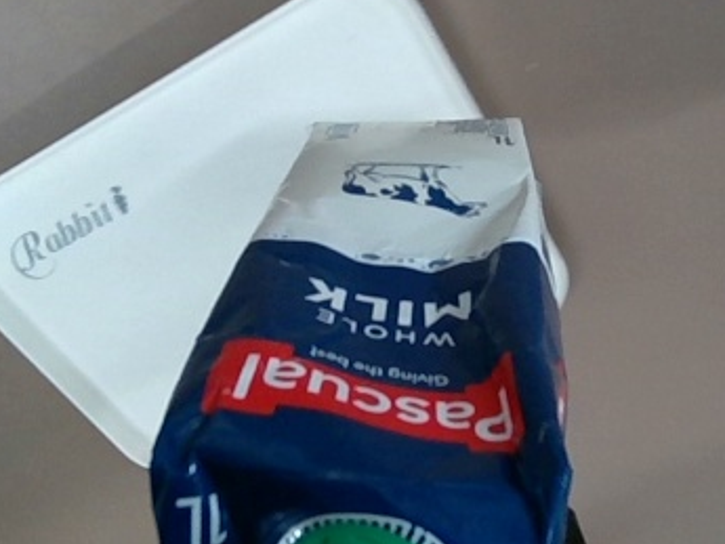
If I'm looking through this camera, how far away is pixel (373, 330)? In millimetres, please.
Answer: 162mm
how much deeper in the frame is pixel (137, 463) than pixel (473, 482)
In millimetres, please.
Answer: 416mm
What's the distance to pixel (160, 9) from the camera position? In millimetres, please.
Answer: 388mm
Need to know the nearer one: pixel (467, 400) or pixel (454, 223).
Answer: pixel (467, 400)
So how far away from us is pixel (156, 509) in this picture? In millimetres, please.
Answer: 132mm
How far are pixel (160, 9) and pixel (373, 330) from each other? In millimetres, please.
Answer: 281mm
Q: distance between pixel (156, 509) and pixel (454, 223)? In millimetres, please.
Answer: 105mm
